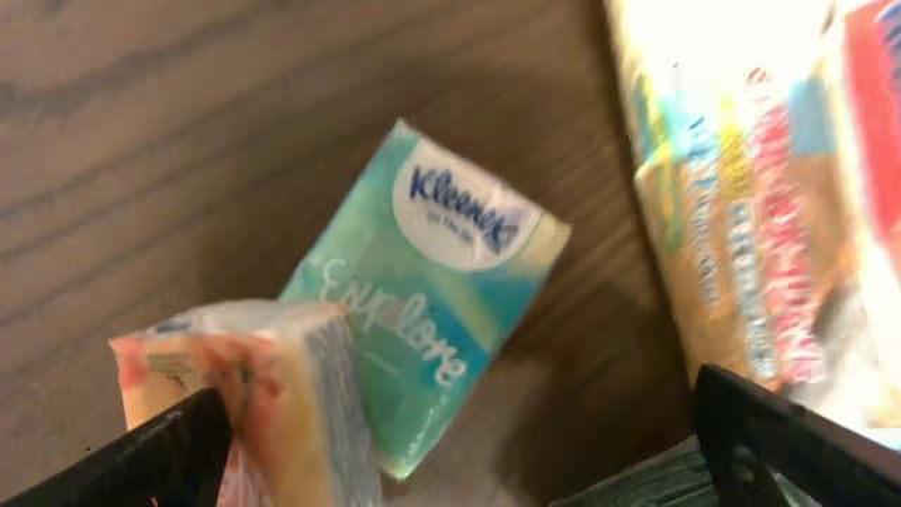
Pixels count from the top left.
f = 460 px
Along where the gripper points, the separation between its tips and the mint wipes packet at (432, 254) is 3.0 cm.
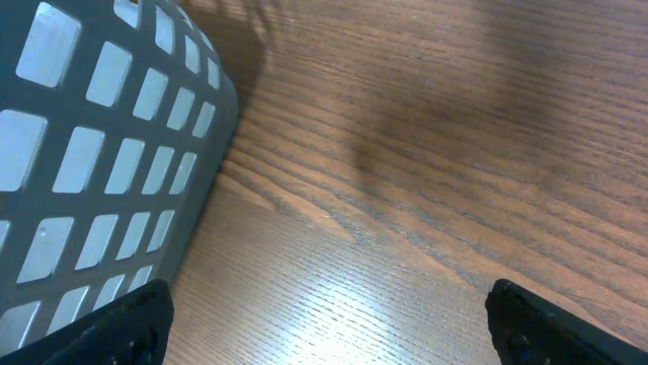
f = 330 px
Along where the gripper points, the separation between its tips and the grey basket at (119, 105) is 5.3 cm.
